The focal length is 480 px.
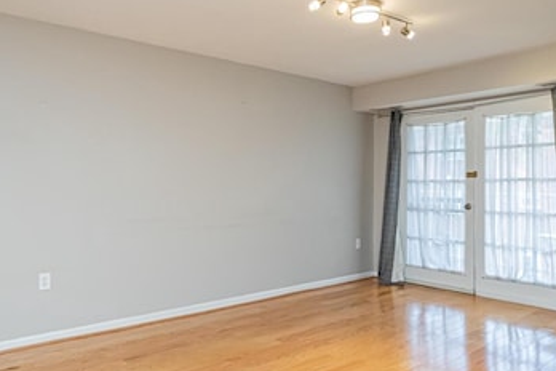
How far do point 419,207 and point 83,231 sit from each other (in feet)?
12.6

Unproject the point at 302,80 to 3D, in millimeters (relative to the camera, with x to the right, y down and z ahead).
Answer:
(259, -1173, 5362)

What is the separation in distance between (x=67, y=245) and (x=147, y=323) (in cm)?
97

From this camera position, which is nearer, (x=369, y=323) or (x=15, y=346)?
(x=15, y=346)

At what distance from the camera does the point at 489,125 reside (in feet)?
17.0

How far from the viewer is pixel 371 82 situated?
5700 mm

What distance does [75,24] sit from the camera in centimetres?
348

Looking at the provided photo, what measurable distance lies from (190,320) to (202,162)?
1.41 metres

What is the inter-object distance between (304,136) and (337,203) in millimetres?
952

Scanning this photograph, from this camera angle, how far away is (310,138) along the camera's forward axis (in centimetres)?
545

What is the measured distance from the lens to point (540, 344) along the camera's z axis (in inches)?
149

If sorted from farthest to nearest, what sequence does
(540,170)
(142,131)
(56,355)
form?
(540,170), (142,131), (56,355)

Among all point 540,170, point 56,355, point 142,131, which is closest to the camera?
point 56,355

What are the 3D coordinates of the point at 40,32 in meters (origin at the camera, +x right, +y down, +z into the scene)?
(-1.76, -1.13, 3.38)

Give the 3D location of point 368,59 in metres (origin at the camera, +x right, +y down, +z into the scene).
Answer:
(0.86, -1.22, 4.70)

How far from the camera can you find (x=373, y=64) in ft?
16.0

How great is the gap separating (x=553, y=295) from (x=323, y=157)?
2605 millimetres

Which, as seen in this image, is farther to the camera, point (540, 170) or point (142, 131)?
point (540, 170)

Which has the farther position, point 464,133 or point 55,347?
point 464,133

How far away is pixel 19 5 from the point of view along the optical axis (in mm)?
3062

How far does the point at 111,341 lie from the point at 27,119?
5.75 feet

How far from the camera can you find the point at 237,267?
4721 millimetres

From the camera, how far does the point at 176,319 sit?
4.18 m
